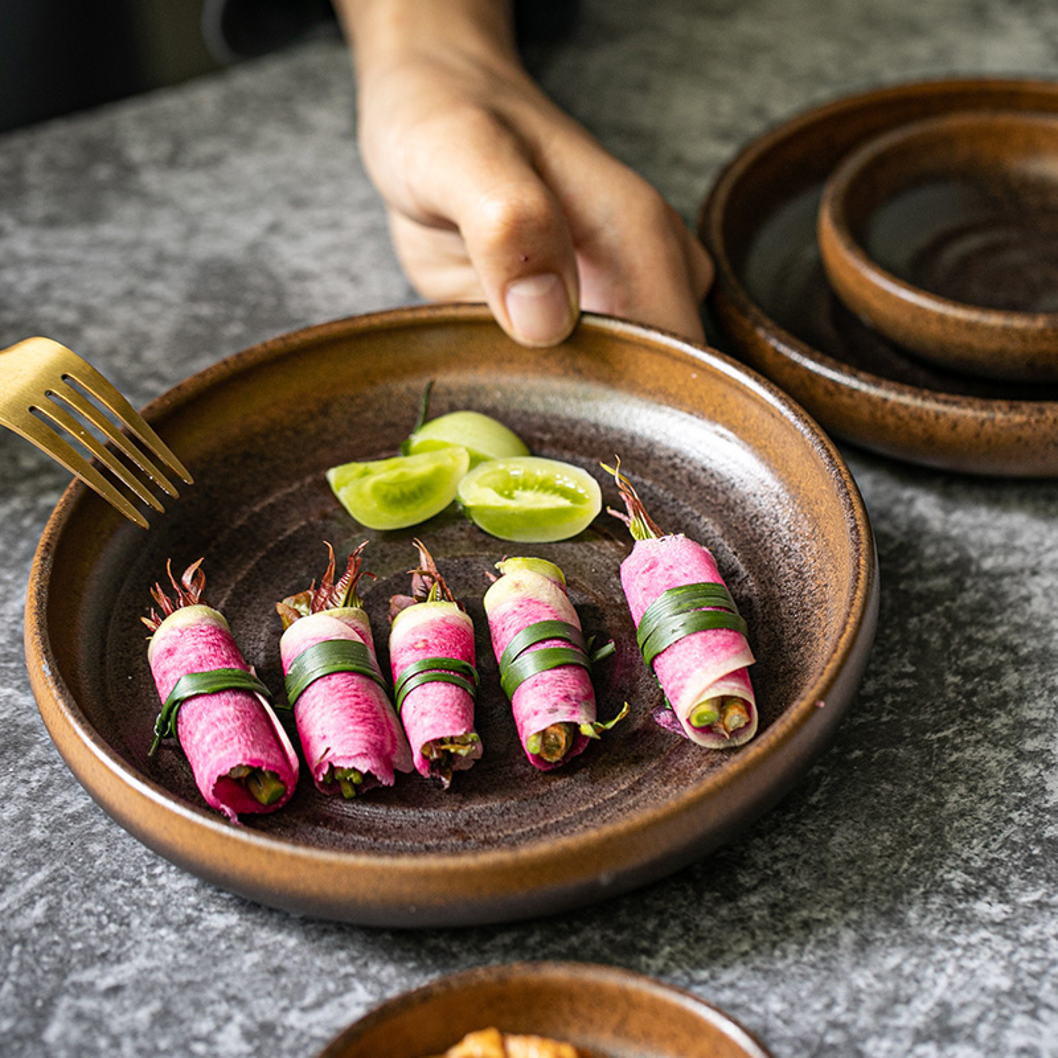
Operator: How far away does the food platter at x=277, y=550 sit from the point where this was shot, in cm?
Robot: Approximately 46.4 cm.
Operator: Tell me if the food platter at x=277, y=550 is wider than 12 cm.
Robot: Yes.
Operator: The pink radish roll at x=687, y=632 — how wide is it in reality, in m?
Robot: Approximately 0.023 m.
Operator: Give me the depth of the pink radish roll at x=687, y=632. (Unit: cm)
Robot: Approximately 40.4 cm.
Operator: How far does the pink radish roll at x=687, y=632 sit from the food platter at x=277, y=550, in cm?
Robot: Approximately 11.8 cm.
